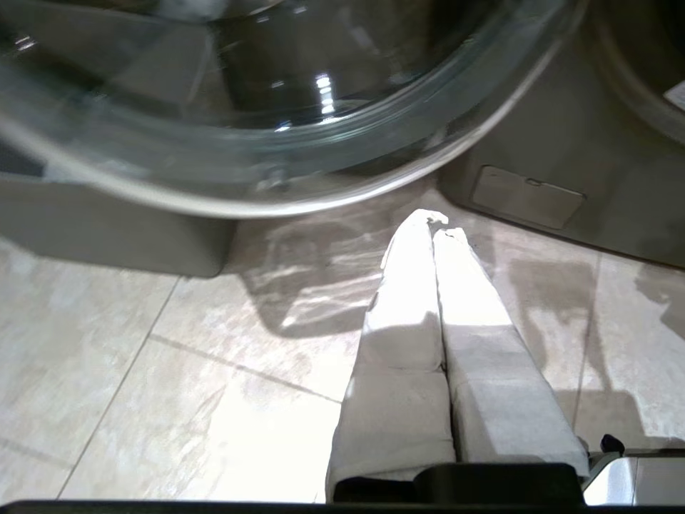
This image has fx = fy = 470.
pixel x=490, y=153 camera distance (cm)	65.9
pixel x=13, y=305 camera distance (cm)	82.3
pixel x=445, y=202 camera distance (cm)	83.2
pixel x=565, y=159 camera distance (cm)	61.3
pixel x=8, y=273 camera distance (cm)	84.9
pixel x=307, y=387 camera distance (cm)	71.2
